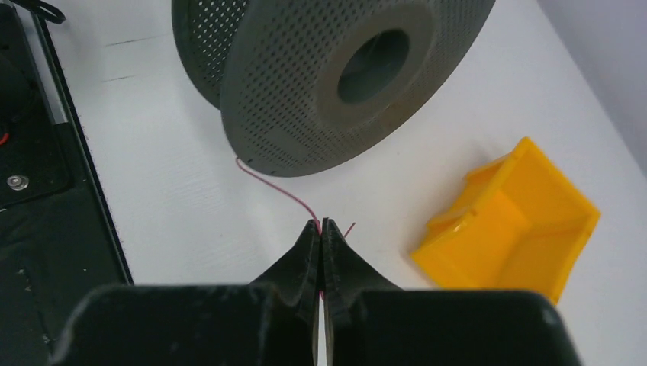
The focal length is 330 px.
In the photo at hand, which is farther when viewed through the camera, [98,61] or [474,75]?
[474,75]

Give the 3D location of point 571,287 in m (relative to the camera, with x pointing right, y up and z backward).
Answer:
(0.317, -0.130, -0.417)

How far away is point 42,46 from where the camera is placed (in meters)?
0.32

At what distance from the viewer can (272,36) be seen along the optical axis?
0.14m

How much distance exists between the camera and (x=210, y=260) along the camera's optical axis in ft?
1.01

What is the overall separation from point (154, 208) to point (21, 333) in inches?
5.22

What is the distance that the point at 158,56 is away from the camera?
1.145 ft

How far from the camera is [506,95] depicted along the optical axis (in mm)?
479

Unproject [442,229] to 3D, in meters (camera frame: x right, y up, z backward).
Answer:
(0.125, -0.046, -0.349)

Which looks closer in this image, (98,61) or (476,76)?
(98,61)

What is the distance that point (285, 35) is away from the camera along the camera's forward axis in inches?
5.52

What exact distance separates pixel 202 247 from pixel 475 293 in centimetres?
31.0

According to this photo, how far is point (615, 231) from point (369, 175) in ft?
1.25

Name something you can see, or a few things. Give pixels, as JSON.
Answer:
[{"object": "thin reddish-orange cable", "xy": [290, 195]}]

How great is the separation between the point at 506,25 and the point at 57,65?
1.989 feet

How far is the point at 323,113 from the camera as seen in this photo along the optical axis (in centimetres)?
19.7

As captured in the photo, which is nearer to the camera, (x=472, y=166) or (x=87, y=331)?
(x=87, y=331)

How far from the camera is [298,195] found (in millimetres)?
349
